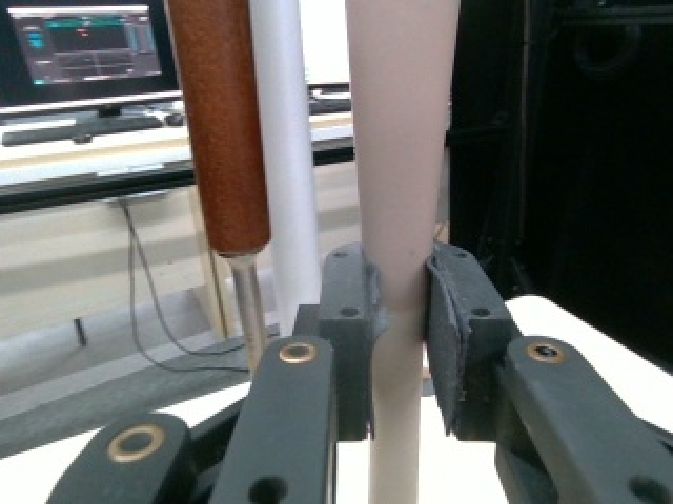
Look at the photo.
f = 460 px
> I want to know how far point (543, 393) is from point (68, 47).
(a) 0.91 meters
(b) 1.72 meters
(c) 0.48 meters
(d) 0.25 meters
b
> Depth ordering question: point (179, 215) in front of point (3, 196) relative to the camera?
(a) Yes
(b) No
b
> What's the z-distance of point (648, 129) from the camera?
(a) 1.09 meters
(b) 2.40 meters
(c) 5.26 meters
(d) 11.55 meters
a
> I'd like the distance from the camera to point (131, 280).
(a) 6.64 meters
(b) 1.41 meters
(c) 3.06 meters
b
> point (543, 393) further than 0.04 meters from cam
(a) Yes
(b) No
a
